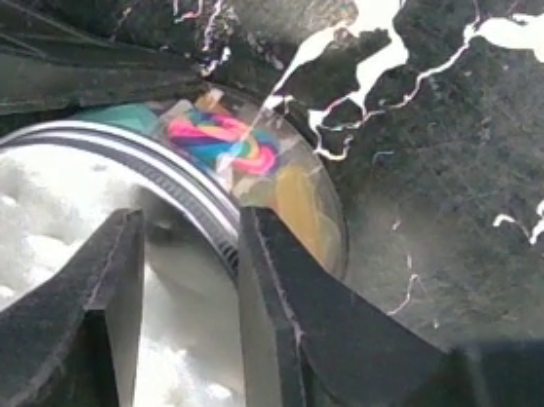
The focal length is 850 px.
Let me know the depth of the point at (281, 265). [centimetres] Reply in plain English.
Looking through the camera, the point at (281, 265) is about 11.7 cm away.
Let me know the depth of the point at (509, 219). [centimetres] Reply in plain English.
Looking through the camera, the point at (509, 219) is about 20.2 cm away.
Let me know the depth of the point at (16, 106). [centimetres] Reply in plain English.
Looking through the camera, the point at (16, 106) is about 17.0 cm away.
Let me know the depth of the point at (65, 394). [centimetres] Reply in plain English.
Looking through the camera, the point at (65, 394) is about 9.4 cm away.
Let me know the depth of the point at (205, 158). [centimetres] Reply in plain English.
Looking through the camera, the point at (205, 158) is about 16.3 cm away.
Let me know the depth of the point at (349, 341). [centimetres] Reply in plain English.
Looking through the camera, the point at (349, 341) is about 8.8 cm away.
